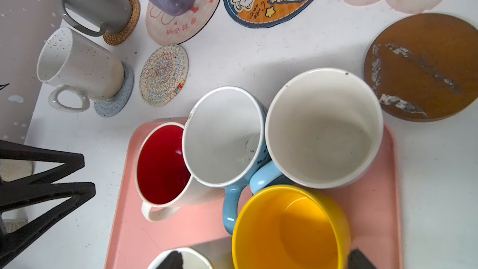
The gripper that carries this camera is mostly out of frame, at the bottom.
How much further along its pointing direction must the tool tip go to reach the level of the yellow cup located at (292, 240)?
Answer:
Approx. 11.0 cm
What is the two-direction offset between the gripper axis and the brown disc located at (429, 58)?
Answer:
Right by 16.5 cm, up by 4.2 cm
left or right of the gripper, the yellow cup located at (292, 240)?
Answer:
Right
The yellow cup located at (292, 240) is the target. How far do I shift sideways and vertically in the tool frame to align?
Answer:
Right by 2.9 cm, down by 12.2 cm
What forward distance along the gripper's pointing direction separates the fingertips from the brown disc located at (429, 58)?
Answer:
Approx. 18.0 cm
